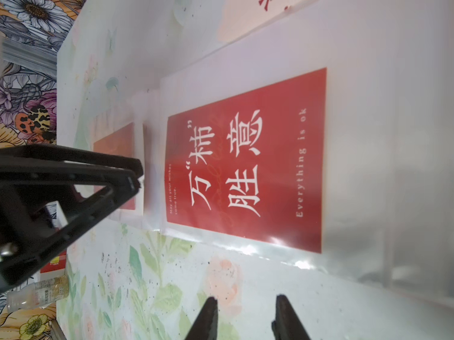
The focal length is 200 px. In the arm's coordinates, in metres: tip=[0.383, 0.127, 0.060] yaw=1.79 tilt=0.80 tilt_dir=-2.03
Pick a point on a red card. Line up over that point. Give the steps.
Red card: at (243, 177)
Going straight down, the gripper lands at: (293, 272)
Error right in the picture ≈ -0.033 m
Error up in the picture ≈ 0.059 m
Picture right, in the arm's axes = (cos(yaw), sin(yaw)) = (cos(1.79), sin(1.79)) = (-0.217, 0.976)
Picture up, in the arm's axes = (-sin(yaw), cos(yaw)) = (-0.976, -0.217)
Move = error right × picture right + error up × picture up = -0.033 × (-0.217, 0.976) + 0.059 × (-0.976, -0.217) = (-0.050, -0.045) m
New position = tip + move = (0.383, 0.127) + (-0.050, -0.045) = (0.333, 0.082) m
Length of the move = √((-0.050)² + (-0.045)²) = 0.067 m
Lined up before moving (within 0.02 m)? 0.067 ≥ 0.02, so no
